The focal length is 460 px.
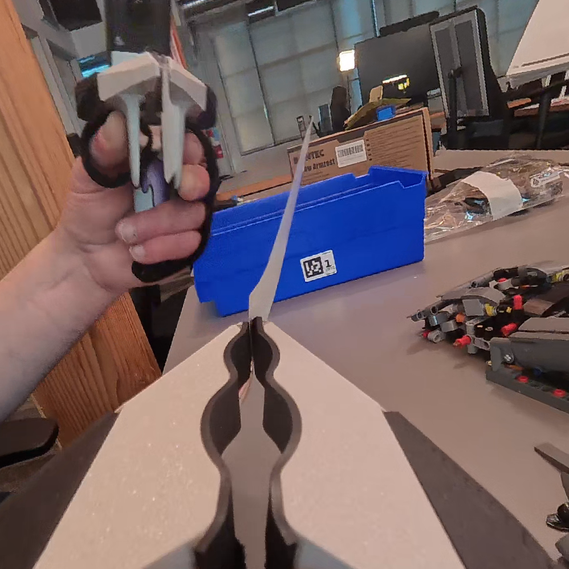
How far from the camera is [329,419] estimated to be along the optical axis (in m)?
0.090

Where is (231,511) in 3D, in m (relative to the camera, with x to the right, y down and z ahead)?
(-0.009, 0.038, 0.070)

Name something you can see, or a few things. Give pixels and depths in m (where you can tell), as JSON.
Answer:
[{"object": "blue bin", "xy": [326, 236], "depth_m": 0.567}, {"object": "grey table", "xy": [444, 414], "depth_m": 0.295}, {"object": "thin white sticker sheet", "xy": [281, 224]}]

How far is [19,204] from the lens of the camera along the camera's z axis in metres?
0.641

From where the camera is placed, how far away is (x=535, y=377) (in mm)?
301

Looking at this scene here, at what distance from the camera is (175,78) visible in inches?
9.54

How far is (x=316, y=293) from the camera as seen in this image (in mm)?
581

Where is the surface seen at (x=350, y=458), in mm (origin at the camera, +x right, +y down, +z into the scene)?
(12, 32, 81)

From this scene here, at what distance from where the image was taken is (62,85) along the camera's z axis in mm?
5173

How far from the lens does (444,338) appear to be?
1.291 ft

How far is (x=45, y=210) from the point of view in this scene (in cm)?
64.9

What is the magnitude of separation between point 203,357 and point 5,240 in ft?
2.183
